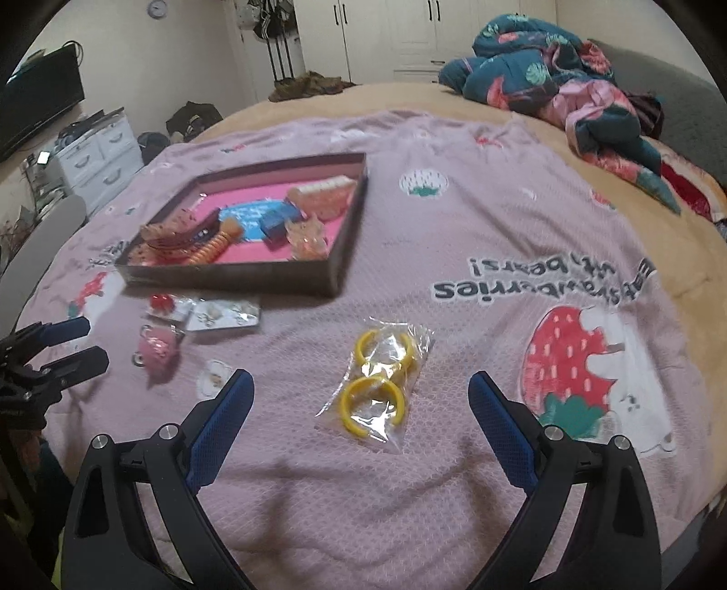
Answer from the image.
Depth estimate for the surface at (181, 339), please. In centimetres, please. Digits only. 21.1
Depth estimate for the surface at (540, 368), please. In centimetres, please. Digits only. 15.6
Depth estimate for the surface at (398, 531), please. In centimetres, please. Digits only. 10.6
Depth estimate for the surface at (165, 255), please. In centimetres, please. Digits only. 27.5
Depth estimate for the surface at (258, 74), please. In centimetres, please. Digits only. 234.6
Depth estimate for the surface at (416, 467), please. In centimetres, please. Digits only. 12.9
